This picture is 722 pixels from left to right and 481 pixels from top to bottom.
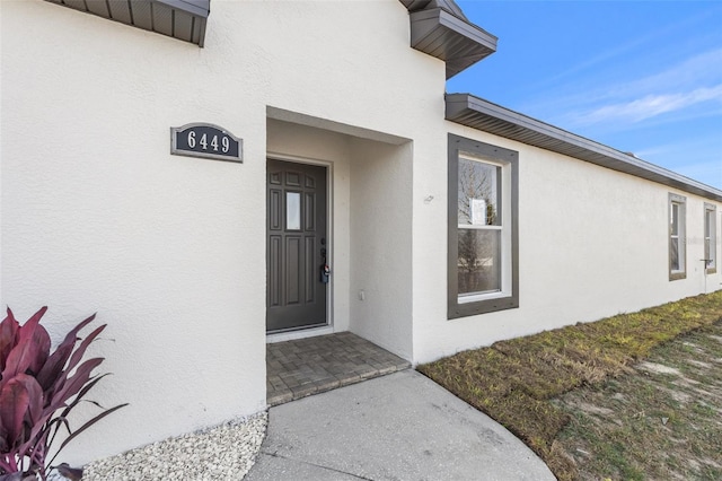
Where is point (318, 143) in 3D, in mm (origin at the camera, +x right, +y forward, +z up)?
(-579, 4188, 1321)

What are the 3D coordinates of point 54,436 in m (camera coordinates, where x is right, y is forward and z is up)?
(-1.74, 1.74, -1.11)

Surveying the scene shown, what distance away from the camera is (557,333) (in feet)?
15.5

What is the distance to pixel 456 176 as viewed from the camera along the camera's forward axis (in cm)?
372

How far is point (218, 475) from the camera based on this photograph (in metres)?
1.88

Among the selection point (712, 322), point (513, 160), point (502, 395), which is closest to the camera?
point (502, 395)

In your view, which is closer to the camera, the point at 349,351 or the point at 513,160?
the point at 349,351

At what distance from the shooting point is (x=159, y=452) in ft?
6.83

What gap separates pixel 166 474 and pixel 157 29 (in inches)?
116

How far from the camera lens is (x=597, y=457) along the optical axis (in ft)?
7.12

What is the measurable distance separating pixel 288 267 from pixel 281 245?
31 centimetres

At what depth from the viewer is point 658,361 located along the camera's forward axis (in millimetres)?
3906

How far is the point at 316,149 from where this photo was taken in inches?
164

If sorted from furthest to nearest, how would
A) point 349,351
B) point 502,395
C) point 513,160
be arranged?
point 513,160
point 349,351
point 502,395

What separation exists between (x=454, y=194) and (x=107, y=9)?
11.2ft

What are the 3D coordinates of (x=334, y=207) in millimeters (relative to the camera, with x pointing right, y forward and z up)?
(-376, 4332, 472)

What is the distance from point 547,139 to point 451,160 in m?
1.82

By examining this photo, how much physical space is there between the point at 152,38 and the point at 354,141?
100 inches

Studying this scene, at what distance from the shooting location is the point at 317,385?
113 inches

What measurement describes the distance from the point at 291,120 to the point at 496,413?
318 cm

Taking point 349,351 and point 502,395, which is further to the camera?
point 349,351

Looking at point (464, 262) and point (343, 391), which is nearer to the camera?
point (343, 391)

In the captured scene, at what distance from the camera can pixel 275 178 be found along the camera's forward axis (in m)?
4.06
